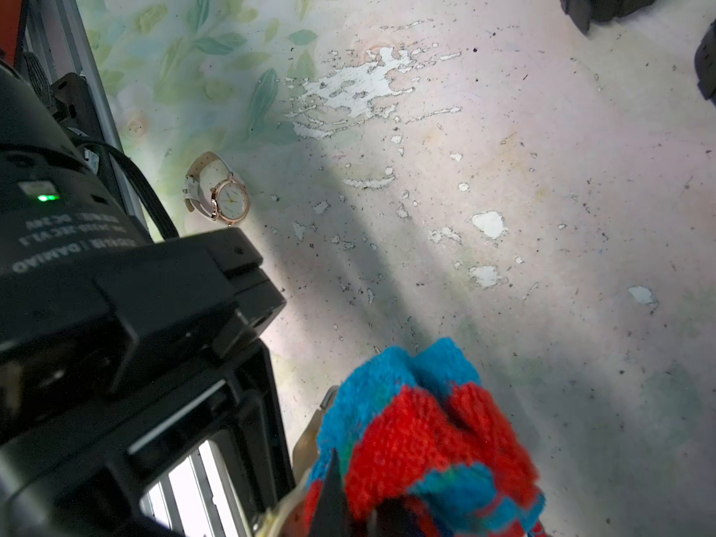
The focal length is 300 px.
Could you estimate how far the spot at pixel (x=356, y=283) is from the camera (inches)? 9 in
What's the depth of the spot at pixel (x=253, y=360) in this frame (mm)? 96 mm
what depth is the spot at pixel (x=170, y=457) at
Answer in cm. 7 cm
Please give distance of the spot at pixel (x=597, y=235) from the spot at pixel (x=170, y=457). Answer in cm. 26 cm
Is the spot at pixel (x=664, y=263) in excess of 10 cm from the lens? Yep
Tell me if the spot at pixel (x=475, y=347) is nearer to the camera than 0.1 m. Nope
